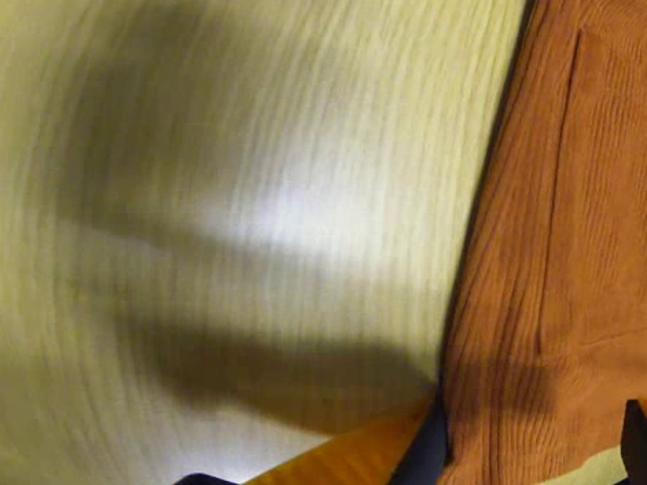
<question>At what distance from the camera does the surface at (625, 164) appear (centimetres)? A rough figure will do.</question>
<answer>Estimated at 13 centimetres.</answer>
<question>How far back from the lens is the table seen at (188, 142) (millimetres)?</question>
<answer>Around 95 millimetres.</answer>
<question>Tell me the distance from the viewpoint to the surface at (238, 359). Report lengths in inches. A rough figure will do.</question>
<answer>Estimated at 4 inches.</answer>
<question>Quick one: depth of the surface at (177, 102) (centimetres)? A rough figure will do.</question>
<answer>About 9 centimetres from the camera.</answer>
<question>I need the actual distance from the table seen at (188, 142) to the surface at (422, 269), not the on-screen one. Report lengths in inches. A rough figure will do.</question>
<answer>~3 inches</answer>
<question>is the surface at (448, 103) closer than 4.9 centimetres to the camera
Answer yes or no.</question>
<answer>no</answer>
